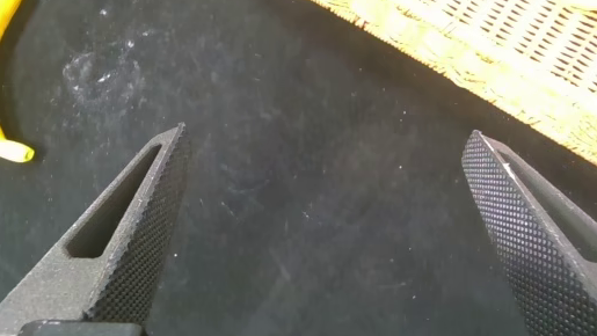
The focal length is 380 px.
Ranking the surface at (503,284) and the surface at (101,106) by depth, the farther comes out as the surface at (101,106).
The surface at (358,185) has a depth from the camera of 27.5 centimeters.
Seen from the camera, the surface at (482,90) lies at a depth of 25.6 centimeters.
